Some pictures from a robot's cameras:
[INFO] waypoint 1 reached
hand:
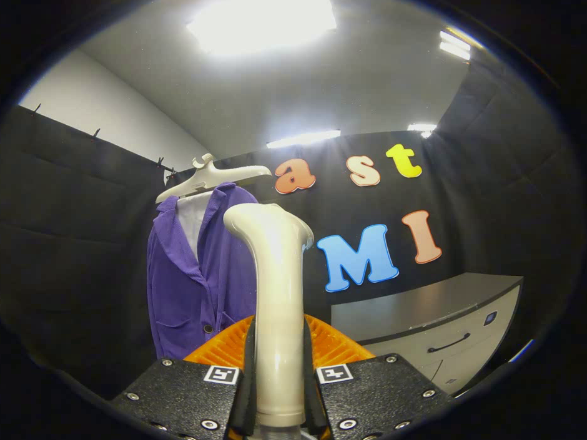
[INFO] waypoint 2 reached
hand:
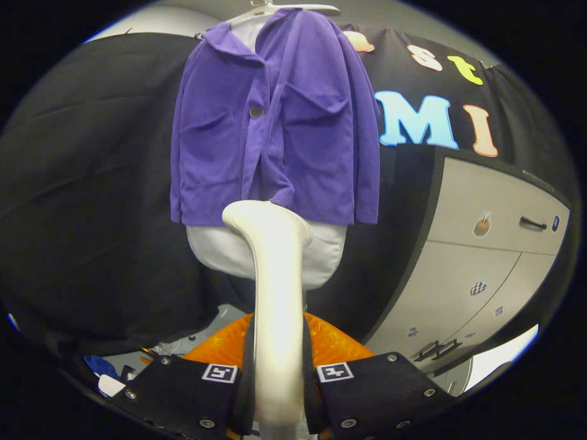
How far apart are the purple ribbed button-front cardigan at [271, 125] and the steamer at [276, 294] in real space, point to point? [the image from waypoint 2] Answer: approximately 25.4 centimetres
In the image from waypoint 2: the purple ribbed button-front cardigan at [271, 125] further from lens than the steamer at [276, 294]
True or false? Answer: true
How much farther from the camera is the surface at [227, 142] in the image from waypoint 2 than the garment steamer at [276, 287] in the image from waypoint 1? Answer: 18.8 centimetres
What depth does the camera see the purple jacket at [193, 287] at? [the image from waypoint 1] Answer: approximately 40.4 centimetres
